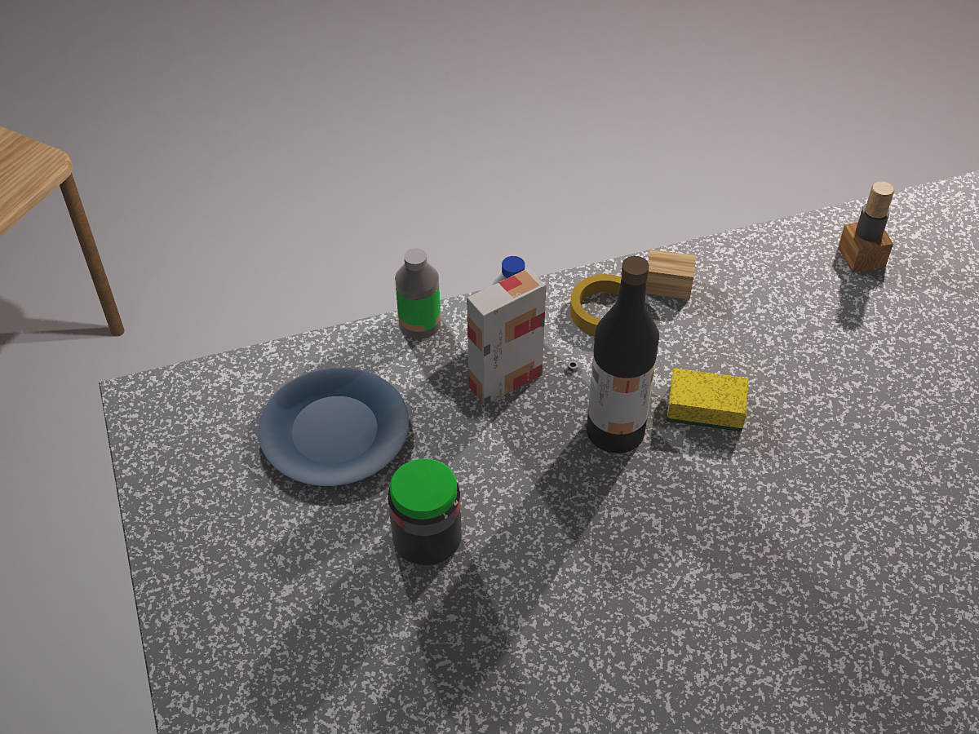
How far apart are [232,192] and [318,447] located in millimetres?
1433

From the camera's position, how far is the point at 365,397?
1648mm

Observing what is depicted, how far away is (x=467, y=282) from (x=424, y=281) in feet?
3.42

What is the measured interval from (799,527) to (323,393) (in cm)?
63.5

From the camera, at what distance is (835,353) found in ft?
5.59

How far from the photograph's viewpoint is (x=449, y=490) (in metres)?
1.42

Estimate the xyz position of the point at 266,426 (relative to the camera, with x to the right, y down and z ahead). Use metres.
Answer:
(-0.288, 0.077, 1.609)

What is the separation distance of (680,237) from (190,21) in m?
1.48

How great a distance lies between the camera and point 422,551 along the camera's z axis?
4.788 ft

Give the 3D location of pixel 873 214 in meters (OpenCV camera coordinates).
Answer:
(0.538, -0.213, 1.746)

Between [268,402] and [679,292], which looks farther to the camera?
[679,292]

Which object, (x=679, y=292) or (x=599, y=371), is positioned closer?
(x=599, y=371)

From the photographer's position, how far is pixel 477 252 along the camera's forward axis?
9.032 ft

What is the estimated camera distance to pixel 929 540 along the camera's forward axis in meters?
1.51

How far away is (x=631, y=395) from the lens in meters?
1.51

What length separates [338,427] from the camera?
1.62 meters

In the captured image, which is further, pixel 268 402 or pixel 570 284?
pixel 570 284

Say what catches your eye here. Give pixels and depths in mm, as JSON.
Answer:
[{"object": "block", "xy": [671, 274], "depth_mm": 1742}]
